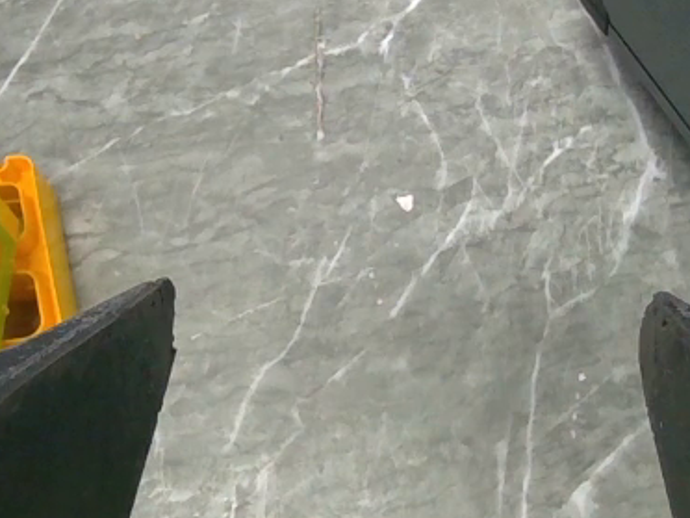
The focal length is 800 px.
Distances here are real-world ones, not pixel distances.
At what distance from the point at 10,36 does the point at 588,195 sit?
375 millimetres

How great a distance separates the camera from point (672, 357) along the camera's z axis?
0.410 feet

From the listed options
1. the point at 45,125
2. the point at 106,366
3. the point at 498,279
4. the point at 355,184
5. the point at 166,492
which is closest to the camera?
the point at 106,366

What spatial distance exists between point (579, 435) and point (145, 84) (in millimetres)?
325

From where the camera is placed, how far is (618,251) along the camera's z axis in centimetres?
42.8

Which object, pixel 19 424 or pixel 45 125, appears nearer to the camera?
pixel 19 424

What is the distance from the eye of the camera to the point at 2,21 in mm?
531

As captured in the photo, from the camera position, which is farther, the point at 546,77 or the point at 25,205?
the point at 546,77

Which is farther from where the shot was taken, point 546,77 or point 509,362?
point 546,77

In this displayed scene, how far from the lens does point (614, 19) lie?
0.408 meters

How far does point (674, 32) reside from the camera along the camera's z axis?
1.144ft

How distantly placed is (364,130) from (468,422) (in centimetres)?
18.2

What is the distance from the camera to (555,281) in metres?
0.423

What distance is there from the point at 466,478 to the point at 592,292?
11.9 cm

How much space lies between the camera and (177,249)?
17.68 inches

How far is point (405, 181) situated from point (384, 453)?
0.153 metres

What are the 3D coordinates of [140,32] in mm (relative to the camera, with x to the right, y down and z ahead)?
(-129, -145, 520)

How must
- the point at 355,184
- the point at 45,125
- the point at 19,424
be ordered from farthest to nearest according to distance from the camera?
1. the point at 45,125
2. the point at 355,184
3. the point at 19,424

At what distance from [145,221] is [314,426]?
0.496 ft

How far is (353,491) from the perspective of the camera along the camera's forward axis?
1.265ft

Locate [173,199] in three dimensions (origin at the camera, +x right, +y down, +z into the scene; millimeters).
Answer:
(-95, -34, 464)

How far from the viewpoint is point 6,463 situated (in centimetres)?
9.9

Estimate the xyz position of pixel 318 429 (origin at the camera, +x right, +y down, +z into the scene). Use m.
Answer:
(-0.012, 0.083, 0.400)
